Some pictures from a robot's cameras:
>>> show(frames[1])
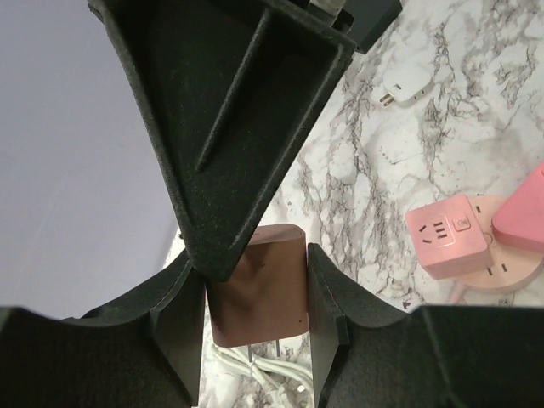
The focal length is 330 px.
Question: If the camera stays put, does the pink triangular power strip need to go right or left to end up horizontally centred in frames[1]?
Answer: left

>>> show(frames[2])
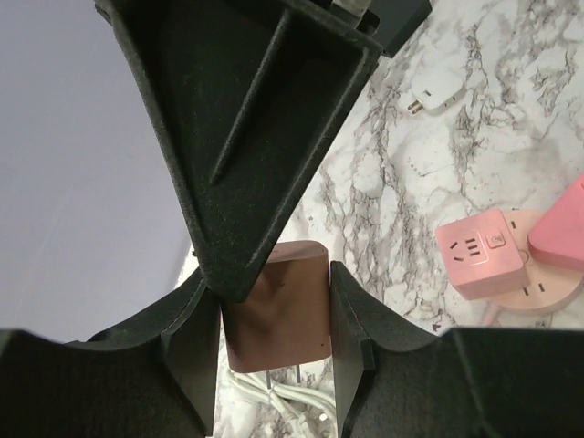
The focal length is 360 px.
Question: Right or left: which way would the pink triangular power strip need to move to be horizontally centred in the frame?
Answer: left

